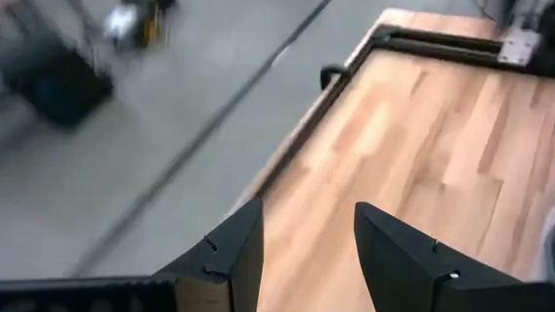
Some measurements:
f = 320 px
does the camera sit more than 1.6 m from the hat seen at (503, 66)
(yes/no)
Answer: I can't tell, because I don't see any hat.
